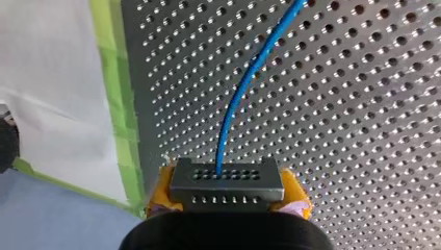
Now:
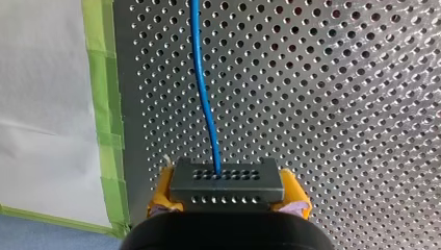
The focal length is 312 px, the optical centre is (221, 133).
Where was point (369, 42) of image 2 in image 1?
[413, 72]
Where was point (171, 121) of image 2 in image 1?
[183, 124]
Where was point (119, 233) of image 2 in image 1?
[135, 212]
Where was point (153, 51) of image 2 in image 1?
[164, 54]
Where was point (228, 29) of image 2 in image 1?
[244, 40]
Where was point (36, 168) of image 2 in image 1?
[61, 145]
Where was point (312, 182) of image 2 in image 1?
[329, 202]
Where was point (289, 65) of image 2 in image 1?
[313, 85]
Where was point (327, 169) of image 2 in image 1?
[346, 193]
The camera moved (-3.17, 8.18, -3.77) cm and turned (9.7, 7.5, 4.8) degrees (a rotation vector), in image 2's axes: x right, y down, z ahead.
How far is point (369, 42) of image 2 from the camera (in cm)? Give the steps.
In image 1: (413, 72)
Lens distortion: small
Corrected for the turn = (413, 72) rotated by (-9.7, -7.5, -4.8) degrees = (354, 115)
Parallax in y = 115 − 42 = 73 px
Pixels from centre = 115 − 133 = -18 px
Depth = (focal length × move down − pixels from centre × move ahead) ÷ parallax = (312 × 8.18 − (-18) × (-3.77)) ÷ 73 = (2552.16 − 67.86) ÷ 73 = 2484.3 ÷ 73 = 34.0 cm
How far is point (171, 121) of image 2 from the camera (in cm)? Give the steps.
In image 1: (183, 124)
Lens distortion: small
Corrected for the turn = (183, 124) rotated by (-9.7, -7.5, -4.8) degrees = (142, 183)
Parallax in y = 183 − 121 = 62 px
Pixels from centre = 183 − 133 = 50 px
Depth = (focal length × move down − pixels from centre × move ahead) ÷ parallax = (312 × 8.18 − 50 × (-3.77)) ÷ 62 = (2552.16 − (-188.5)) ÷ 62 = 2740.66 ÷ 62 = 44.2 cm
